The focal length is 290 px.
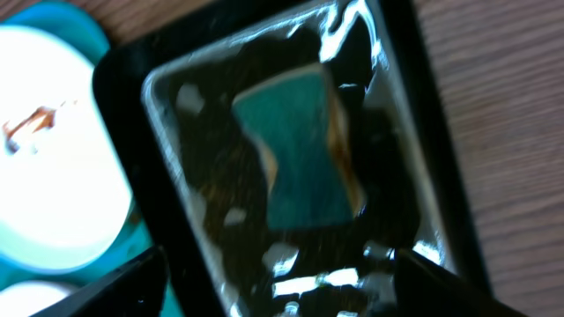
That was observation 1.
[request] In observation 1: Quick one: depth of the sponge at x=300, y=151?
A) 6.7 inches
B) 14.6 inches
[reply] A) 6.7 inches
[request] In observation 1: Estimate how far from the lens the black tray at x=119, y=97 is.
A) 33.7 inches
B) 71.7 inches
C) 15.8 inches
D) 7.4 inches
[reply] D) 7.4 inches
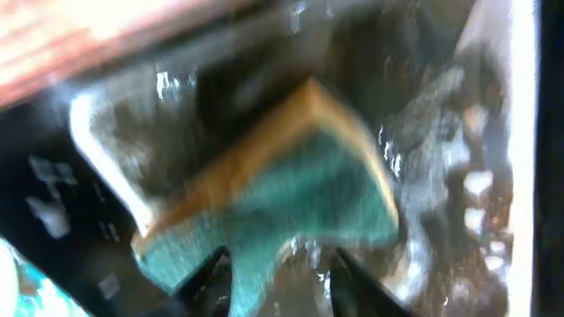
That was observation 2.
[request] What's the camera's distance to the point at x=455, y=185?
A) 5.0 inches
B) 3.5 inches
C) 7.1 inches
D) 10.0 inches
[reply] A) 5.0 inches
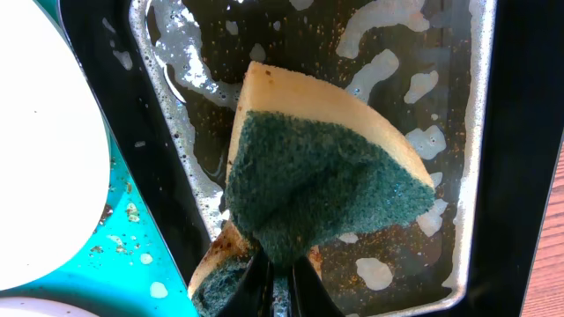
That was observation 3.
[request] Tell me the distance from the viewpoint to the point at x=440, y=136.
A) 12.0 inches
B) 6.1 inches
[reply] B) 6.1 inches
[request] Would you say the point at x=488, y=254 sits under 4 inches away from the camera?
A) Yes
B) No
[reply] B) No
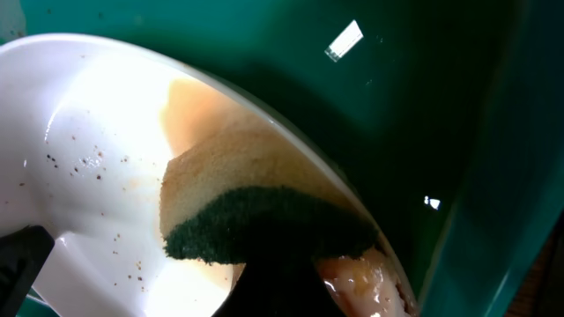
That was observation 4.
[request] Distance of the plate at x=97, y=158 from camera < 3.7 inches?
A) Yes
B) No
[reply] B) No
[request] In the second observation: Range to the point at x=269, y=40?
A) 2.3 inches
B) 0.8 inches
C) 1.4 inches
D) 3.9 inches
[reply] D) 3.9 inches
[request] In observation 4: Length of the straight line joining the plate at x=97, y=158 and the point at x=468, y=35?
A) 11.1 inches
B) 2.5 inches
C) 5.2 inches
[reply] C) 5.2 inches
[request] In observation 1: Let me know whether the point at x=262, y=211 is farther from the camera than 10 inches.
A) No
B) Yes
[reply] A) No
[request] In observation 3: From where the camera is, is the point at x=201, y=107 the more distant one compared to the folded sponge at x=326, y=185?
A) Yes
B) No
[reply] A) Yes
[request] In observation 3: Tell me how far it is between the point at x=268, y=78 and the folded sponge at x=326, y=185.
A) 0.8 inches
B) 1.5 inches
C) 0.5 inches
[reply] B) 1.5 inches
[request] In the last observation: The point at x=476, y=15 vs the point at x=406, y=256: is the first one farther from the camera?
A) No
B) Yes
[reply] A) No
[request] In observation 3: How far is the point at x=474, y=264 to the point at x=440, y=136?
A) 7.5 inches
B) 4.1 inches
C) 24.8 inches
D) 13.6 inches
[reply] B) 4.1 inches
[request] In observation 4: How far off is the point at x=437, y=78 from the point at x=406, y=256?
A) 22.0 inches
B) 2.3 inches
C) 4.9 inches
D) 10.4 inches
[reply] B) 2.3 inches
